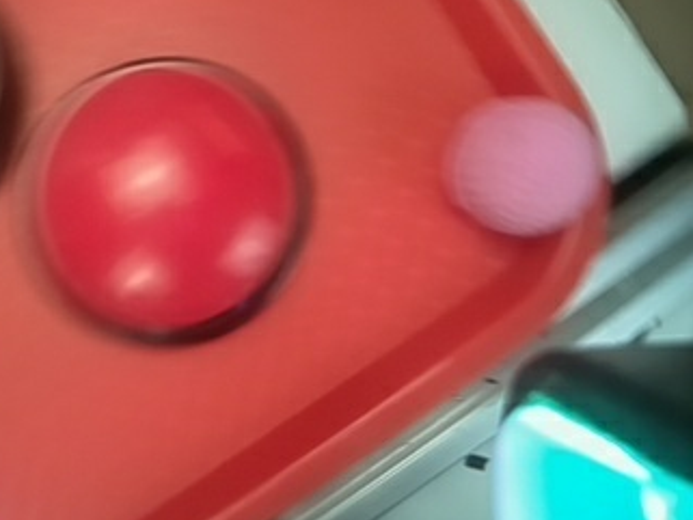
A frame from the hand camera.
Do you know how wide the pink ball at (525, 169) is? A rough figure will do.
I'd estimate 4 cm.

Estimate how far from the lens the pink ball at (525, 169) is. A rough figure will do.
About 20 cm.

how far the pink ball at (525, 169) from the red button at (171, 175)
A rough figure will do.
It's about 10 cm.

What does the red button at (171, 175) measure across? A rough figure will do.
8 cm or so.

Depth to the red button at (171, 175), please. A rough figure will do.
The red button at (171, 175) sits about 20 cm away.

